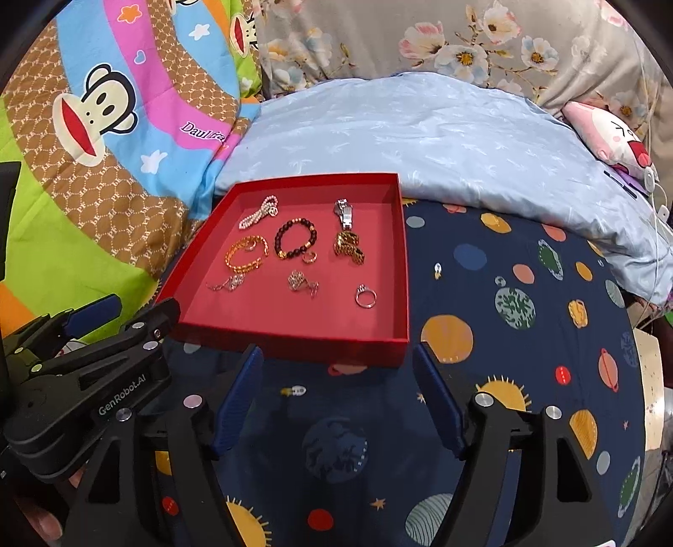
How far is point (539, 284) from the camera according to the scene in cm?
23.9

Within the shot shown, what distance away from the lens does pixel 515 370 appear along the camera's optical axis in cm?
18.6

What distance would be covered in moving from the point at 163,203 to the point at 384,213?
361 mm

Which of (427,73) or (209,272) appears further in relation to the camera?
(427,73)

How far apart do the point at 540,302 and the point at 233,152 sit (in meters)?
0.576

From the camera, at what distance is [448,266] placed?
271mm

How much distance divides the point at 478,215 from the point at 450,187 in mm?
55

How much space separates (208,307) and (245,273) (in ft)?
0.198

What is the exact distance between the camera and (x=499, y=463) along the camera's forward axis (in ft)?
0.149

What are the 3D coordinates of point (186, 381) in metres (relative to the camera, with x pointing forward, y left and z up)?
(0.215, 0.150, -0.097)

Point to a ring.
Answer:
(365, 297)

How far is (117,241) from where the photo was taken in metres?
0.279

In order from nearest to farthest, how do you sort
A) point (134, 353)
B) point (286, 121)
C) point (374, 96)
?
point (134, 353) → point (286, 121) → point (374, 96)

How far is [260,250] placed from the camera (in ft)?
1.052

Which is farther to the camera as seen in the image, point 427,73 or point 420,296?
point 427,73

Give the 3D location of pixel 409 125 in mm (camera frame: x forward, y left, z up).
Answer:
(475, -154, 341)

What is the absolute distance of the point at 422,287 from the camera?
0.847ft

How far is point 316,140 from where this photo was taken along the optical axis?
0.447 meters
